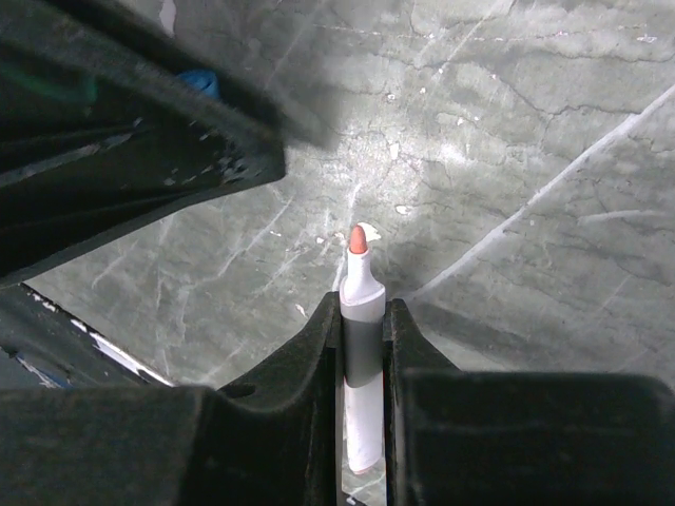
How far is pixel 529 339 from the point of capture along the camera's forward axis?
135mm

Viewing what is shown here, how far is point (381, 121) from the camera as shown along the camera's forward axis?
0.421 feet

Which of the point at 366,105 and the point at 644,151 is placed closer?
the point at 644,151

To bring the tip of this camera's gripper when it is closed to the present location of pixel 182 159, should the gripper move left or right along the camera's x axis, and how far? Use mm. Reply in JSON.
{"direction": "left", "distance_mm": 49}

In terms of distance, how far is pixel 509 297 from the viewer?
0.13m

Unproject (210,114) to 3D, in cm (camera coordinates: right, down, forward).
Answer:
(-2.9, -3.2, 11.0)

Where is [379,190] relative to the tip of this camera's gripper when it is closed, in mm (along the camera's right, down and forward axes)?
(2, -37, -11)

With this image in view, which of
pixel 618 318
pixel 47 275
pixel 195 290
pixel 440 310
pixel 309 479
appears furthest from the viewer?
pixel 47 275

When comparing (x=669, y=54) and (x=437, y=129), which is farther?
(x=437, y=129)

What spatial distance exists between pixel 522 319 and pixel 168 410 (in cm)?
12.0

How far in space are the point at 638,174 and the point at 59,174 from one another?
13.4 centimetres

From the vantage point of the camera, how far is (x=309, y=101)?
136 mm

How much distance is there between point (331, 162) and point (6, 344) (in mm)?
280

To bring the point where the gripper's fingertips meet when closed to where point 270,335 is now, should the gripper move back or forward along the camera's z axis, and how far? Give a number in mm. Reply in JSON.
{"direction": "forward", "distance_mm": 43}

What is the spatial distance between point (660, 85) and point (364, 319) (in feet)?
0.29

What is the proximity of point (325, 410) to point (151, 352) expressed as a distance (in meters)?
0.18

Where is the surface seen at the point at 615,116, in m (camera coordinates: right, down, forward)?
(0.065, -0.032, 0.099)

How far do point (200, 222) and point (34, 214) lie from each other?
0.236 ft

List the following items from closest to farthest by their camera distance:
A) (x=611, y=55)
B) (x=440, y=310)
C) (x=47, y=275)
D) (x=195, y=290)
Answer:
(x=611, y=55), (x=440, y=310), (x=195, y=290), (x=47, y=275)

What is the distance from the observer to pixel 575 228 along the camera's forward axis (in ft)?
0.38

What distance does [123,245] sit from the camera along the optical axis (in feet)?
0.69

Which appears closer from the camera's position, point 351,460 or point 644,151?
point 644,151

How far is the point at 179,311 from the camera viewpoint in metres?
0.21

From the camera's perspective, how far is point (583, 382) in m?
0.03

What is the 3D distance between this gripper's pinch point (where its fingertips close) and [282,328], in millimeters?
51

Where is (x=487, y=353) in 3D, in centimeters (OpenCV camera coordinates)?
(4.9, 3.3, 14.5)

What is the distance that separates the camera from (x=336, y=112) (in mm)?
134
